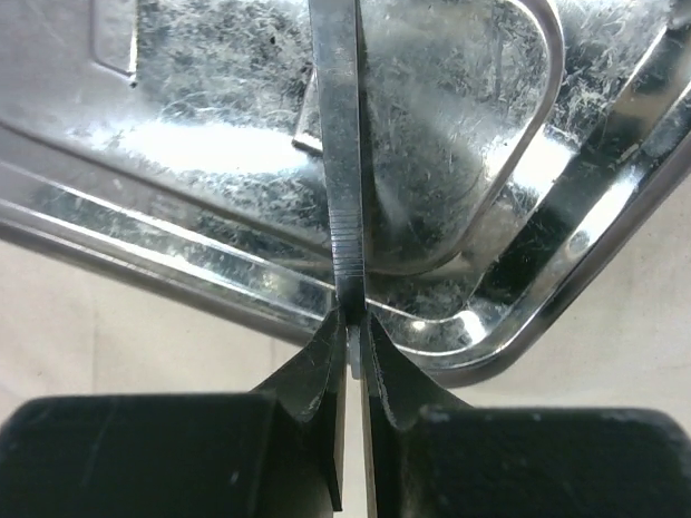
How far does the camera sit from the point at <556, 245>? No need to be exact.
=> Approximately 14 cm.
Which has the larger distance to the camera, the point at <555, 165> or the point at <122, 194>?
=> Looks like the point at <122, 194>.
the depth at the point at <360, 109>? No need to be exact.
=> Roughly 12 cm.
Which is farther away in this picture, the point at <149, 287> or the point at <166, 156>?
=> I'd go with the point at <149, 287>.
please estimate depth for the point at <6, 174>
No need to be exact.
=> Maybe 15 cm.
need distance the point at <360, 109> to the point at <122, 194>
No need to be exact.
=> Around 9 cm, point to point.
